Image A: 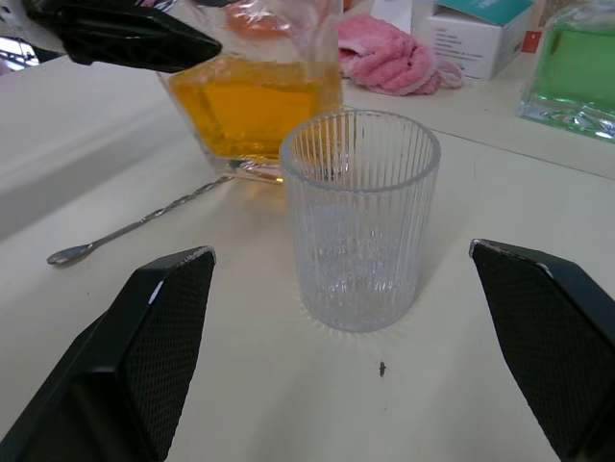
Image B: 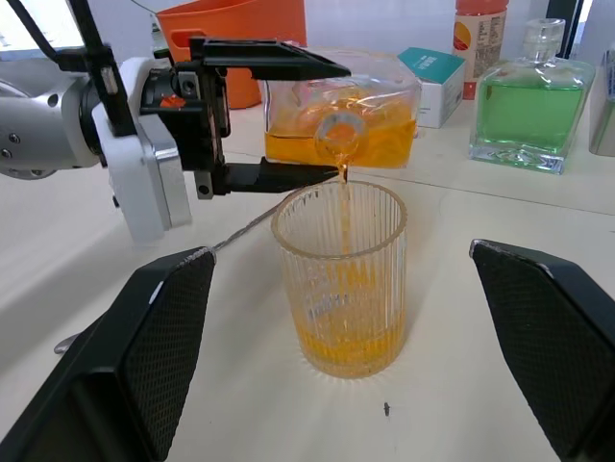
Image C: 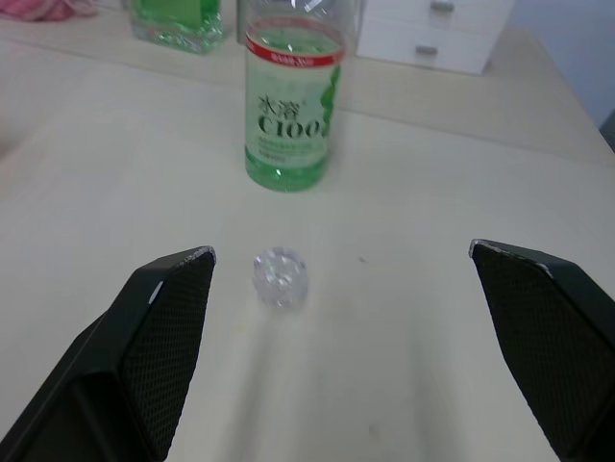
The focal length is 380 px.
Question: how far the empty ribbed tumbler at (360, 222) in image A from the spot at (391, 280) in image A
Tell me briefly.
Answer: The distance is about 1.6 in.

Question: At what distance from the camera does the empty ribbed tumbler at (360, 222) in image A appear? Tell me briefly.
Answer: Somewhere near 5.7 in.

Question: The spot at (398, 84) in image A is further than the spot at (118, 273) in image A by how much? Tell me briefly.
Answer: Estimated 5.9 in.

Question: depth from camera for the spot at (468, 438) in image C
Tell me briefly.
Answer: 6.8 in.

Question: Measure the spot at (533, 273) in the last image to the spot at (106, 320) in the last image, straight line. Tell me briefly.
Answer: It's about 3.1 in.

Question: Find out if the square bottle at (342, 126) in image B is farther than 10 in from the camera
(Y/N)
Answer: N

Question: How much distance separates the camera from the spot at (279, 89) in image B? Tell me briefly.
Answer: 8.4 in.

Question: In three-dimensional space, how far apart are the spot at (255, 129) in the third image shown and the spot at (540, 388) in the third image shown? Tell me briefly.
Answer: Straight line: 9.0 in.

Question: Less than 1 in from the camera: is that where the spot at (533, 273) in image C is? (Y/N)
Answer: N

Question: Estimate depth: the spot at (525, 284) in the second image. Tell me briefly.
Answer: The camera is 3.1 in from the spot at (525, 284) in the second image.

